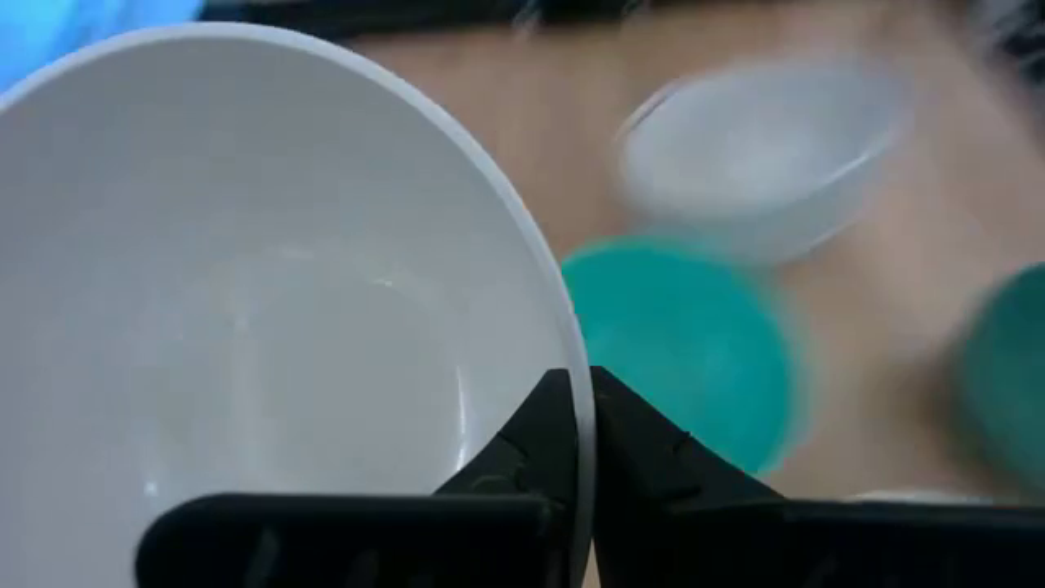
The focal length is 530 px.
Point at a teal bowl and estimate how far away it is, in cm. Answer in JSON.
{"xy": [680, 327], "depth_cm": 32.4}
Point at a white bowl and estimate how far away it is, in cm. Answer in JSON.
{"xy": [288, 320], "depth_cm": 13.9}
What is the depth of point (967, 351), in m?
0.298
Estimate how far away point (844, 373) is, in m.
0.346
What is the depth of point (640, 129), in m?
0.377
